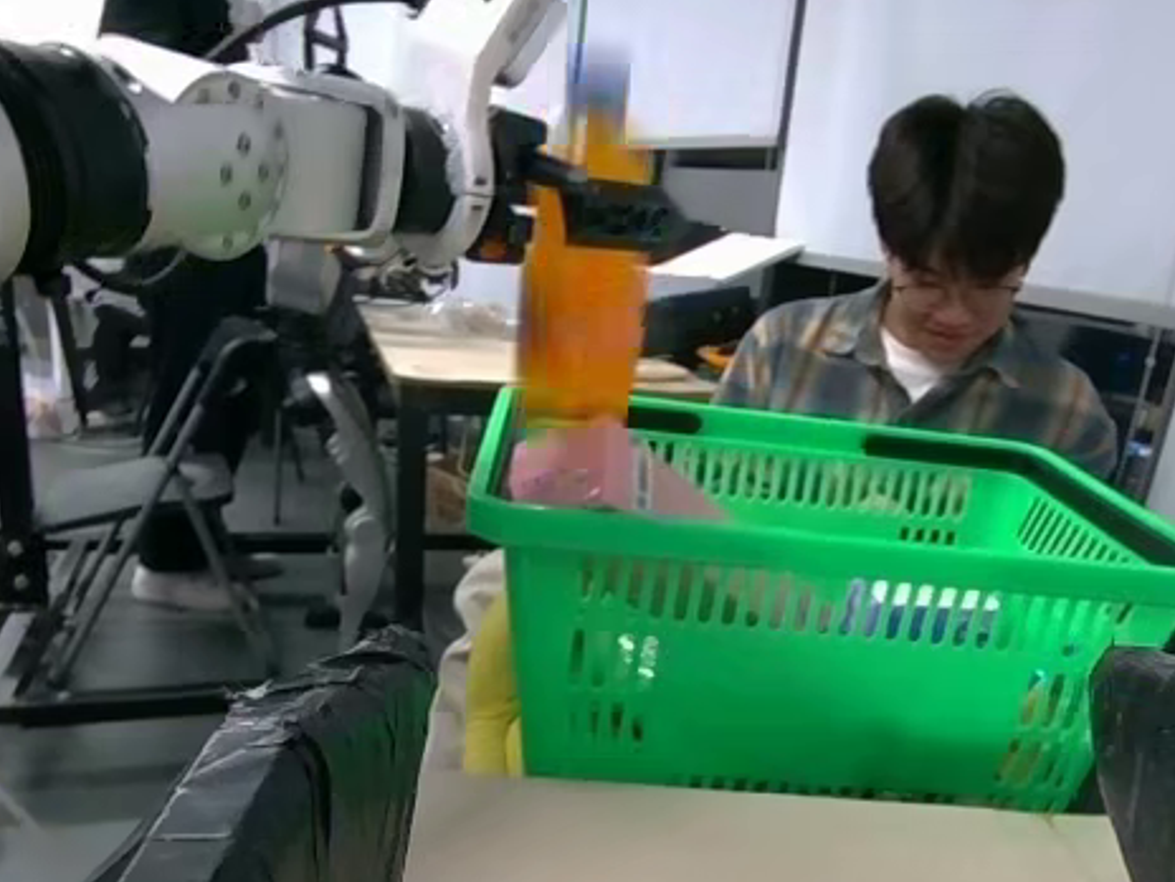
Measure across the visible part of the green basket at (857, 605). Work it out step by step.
Physical span ≈ 35.4 cm
Edges: (510, 581), (1174, 628)
Span in pixels = √((1174 - 510)² + (628 - 581)²) = 666 px
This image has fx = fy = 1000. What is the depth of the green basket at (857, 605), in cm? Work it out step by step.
Distance from the camera = focal length · physical span / span in pixels = 1000 · 35.4 / 666 = 53.2 cm
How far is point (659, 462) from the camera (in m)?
0.544
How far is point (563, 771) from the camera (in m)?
0.571
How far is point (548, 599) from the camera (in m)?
0.529
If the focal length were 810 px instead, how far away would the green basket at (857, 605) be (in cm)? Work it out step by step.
Distance from the camera = focal length · physical span / span in pixels = 810 · 35.4 / 666 = 43.1 cm
